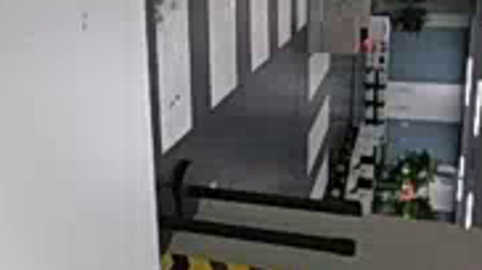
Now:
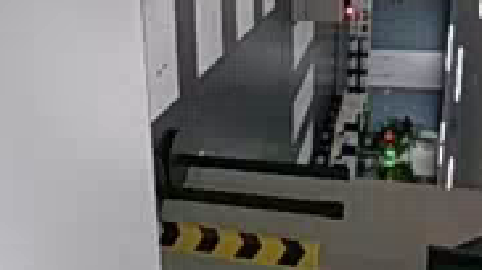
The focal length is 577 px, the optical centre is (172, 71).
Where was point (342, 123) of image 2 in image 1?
[358, 155]
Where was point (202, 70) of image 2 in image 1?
[215, 101]
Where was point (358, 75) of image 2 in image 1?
[375, 107]
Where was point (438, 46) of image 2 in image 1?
[457, 78]
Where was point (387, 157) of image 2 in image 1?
[404, 191]
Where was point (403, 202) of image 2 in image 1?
[417, 241]
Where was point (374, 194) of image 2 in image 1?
[387, 231]
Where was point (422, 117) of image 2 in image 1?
[440, 151]
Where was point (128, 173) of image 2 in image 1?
[130, 214]
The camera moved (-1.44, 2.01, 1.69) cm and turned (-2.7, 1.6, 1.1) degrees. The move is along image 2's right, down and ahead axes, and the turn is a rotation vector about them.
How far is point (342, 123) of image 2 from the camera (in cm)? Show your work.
Match in image 1: (358, 155)
Lens distortion: small
With the camera's turn undone = (358, 155) rotated by (2.7, -1.6, -1.1) degrees = (341, 123)
Shift in x = 341 - 342 = -1 px, too small to triangulate
Depth by eye: about 1067.0 cm
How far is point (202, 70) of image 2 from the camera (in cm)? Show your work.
Match in image 1: (215, 101)
Lens distortion: small
With the camera's turn undone = (215, 101) rotated by (2.7, -1.6, -1.1) degrees = (199, 73)
Shift in x = 199 - 202 = -3 px, too small to triangulate
Depth by eye: about 343.8 cm
